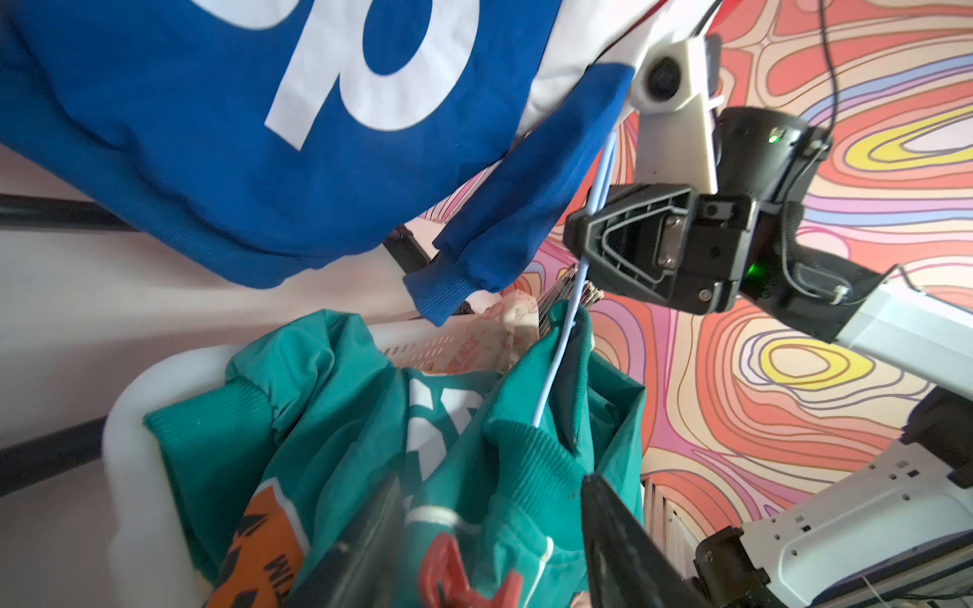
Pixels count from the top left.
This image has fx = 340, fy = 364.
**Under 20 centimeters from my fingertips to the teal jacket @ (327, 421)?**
Yes.

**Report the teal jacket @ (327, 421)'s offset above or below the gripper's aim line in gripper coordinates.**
Down: 3.7 centimeters.

